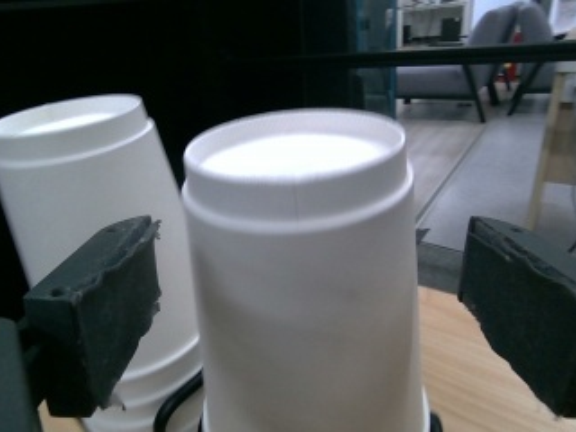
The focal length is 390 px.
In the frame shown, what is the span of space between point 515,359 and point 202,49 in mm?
1327

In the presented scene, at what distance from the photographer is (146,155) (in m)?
0.160

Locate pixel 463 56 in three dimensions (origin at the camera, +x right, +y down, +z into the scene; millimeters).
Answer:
(422, -384, 949)

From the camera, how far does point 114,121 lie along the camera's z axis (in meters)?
0.148

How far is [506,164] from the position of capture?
2.357 metres

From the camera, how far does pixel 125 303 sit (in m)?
0.078

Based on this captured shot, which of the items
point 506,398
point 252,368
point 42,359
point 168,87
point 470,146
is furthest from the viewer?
point 470,146

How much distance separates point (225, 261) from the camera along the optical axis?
0.325 ft

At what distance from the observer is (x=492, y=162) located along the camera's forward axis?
2.401 meters

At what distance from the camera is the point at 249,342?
0.104 meters

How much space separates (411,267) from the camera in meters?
0.115

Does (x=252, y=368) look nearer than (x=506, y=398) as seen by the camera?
Yes

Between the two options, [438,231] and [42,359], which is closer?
[42,359]

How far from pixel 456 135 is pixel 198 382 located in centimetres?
308.0

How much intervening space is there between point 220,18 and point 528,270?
135.1 centimetres

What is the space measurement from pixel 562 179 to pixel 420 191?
905 millimetres

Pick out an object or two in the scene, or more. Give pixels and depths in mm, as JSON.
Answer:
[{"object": "top cup", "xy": [301, 270], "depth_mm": 94}]

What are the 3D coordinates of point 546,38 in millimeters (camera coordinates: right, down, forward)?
(1922, -1322, 2951)
